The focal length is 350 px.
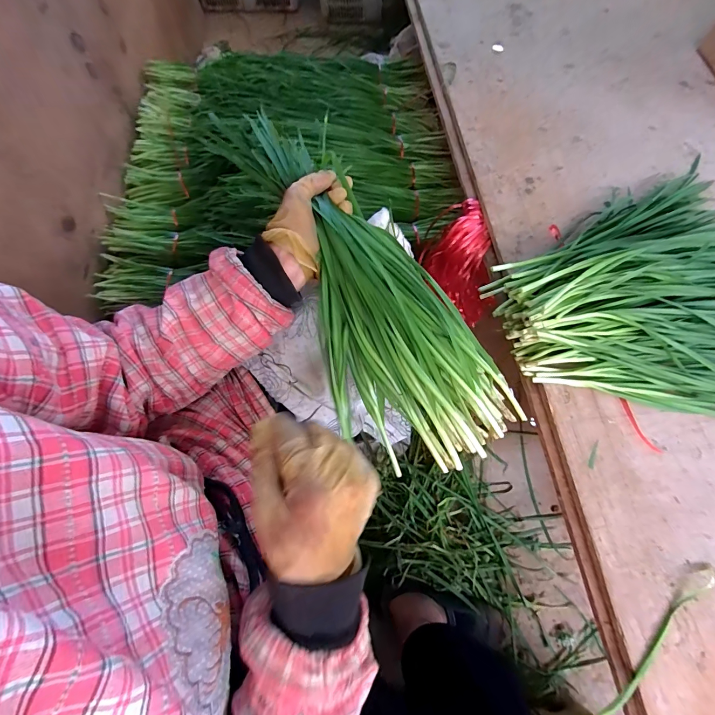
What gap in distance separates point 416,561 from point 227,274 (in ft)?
1.989

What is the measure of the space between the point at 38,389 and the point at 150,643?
15.9 cm

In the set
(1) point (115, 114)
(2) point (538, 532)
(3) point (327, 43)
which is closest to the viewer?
(2) point (538, 532)

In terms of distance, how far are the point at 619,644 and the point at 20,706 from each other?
1.463 ft

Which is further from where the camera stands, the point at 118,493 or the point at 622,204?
the point at 622,204

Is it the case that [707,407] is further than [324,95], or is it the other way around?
[324,95]

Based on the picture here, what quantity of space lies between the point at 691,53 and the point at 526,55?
0.300 meters

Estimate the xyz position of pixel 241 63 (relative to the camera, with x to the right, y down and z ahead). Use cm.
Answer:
(-26.9, -68.0, 81.1)

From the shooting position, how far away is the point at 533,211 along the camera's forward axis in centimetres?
52.1

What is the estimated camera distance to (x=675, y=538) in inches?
14.23

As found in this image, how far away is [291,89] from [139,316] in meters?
0.725

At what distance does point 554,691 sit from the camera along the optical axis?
0.616m

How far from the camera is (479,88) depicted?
0.632 m

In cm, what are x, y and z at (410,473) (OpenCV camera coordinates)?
(11.0, 23.9, 72.4)

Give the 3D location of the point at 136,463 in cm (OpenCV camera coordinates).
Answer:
(-13.2, 6.3, 21.0)

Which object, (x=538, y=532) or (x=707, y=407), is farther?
(x=538, y=532)

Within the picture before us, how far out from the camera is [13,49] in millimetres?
581

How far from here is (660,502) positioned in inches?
14.73

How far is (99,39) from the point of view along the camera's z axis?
2.500 ft

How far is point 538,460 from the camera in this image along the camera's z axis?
76.4 centimetres

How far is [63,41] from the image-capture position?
0.667 meters

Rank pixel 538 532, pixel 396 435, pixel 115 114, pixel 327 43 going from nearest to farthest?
1. pixel 396 435
2. pixel 538 532
3. pixel 115 114
4. pixel 327 43

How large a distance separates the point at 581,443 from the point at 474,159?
454 mm
